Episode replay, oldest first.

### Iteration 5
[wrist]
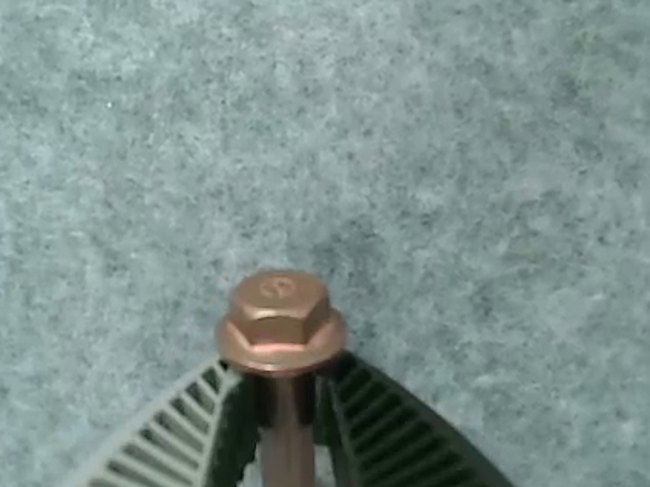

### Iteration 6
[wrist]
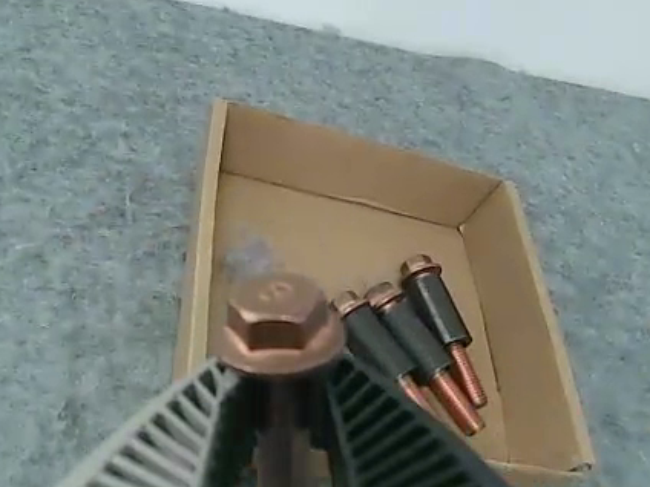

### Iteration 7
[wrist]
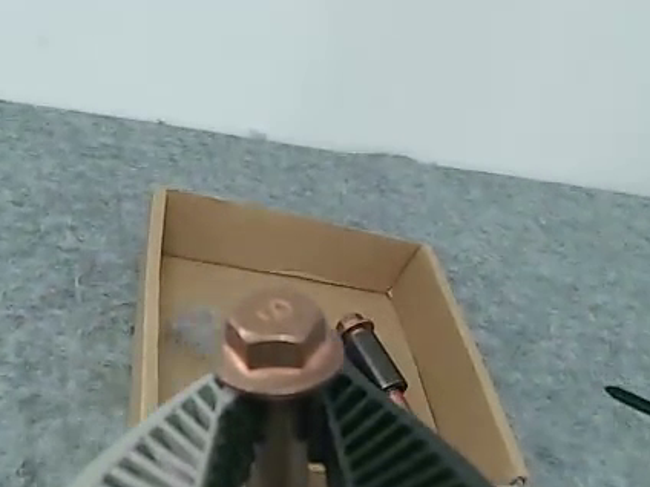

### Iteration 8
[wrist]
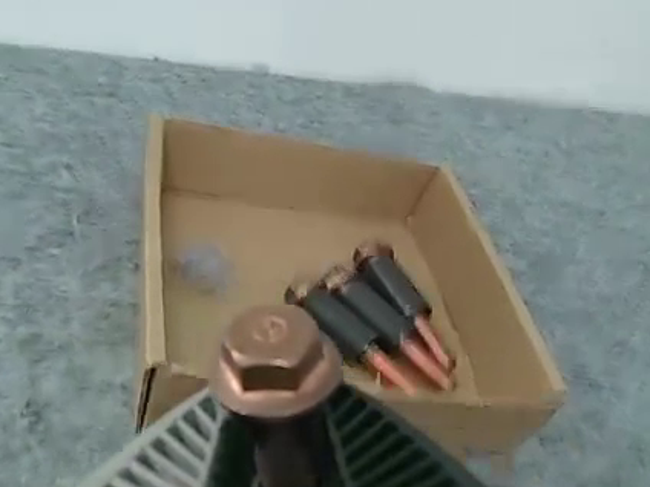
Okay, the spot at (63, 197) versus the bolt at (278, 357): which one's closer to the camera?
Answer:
The bolt at (278, 357).
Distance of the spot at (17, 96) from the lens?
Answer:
41.1 centimetres.
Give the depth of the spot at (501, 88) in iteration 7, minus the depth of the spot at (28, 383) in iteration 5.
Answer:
48.3 centimetres.
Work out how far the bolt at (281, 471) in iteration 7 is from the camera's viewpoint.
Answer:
12.3 centimetres.
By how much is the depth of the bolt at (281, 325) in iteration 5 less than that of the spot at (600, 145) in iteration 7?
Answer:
58.7 centimetres.
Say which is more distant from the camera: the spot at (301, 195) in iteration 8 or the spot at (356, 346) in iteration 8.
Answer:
The spot at (301, 195) in iteration 8.
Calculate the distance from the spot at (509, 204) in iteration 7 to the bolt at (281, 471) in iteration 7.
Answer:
52.3 centimetres.
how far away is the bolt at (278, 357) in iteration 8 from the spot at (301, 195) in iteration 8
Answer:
30.2 centimetres.
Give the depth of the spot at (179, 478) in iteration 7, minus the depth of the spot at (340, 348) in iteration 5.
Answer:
-2.2 centimetres.
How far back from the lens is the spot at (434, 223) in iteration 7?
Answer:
54.8 centimetres.
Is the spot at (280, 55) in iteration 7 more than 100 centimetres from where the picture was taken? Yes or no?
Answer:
No.
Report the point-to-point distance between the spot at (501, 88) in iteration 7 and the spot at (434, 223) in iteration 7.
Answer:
15.7 centimetres.
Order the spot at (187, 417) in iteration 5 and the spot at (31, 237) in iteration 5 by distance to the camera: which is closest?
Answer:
The spot at (187, 417) in iteration 5.
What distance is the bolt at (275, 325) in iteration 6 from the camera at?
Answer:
11.3 centimetres.
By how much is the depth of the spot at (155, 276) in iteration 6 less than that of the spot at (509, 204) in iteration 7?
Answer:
30.6 centimetres.
